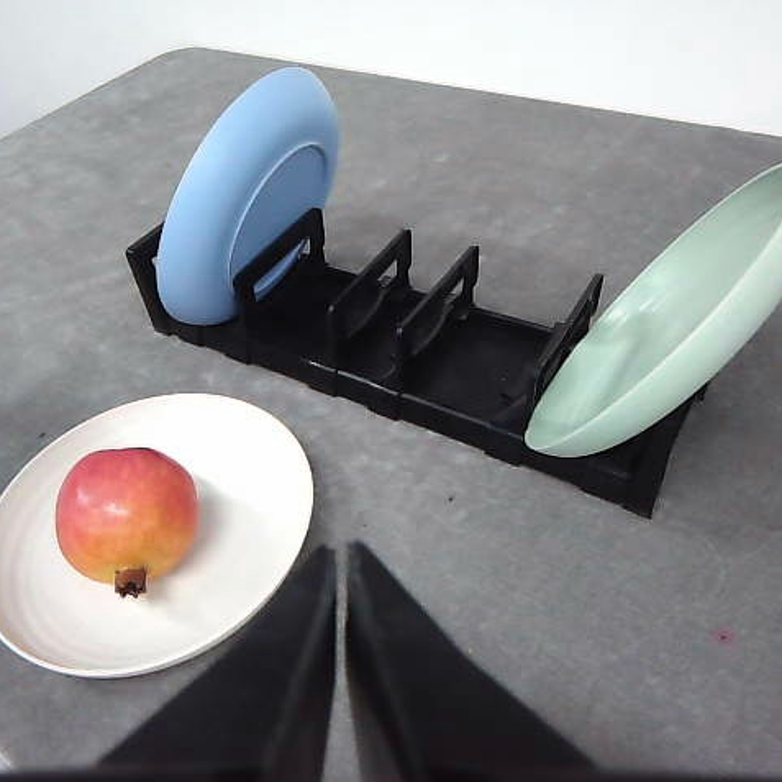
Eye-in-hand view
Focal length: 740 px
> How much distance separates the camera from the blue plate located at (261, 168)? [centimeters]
47.2 cm
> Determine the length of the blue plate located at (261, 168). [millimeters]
181 mm
